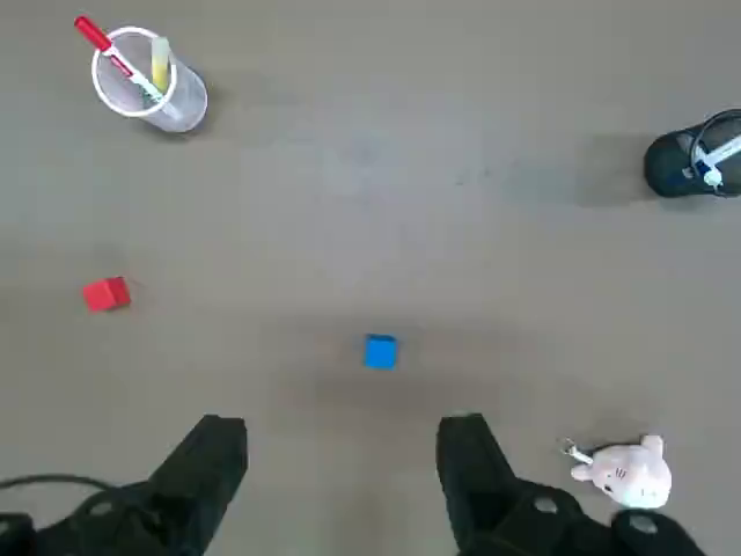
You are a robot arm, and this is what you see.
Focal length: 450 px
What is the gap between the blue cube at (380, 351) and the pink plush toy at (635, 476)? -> 26.3cm.
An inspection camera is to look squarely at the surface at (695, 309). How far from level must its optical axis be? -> 90 degrees.
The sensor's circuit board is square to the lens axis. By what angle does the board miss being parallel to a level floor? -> 6 degrees.
